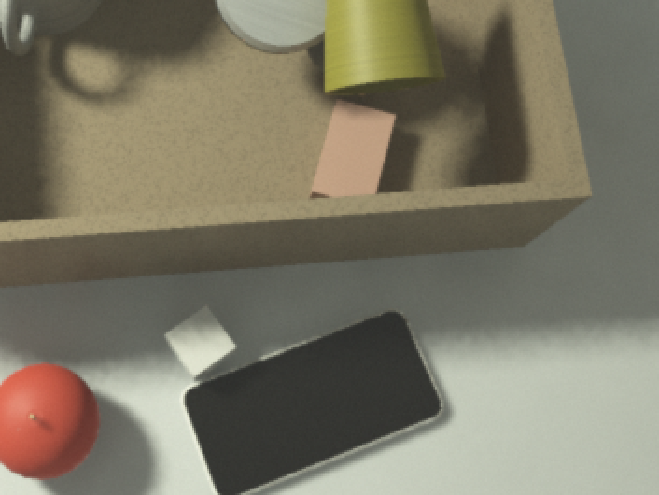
Could you check which is nearer to the camera, the spot at pixel <28, 451> or the block near <353, 152>?
the spot at pixel <28, 451>
What's the straight distance from the block near <353, 152> over to the spot at pixel <435, 174>?
Just about 6.3 cm.
What's the spatial distance between the spot at pixel <30, 169> and the spot at pixel <532, 225>?
Around 32.6 cm, point to point.
please estimate depth for the spot at pixel <282, 124>
Roughly 66.7 cm.
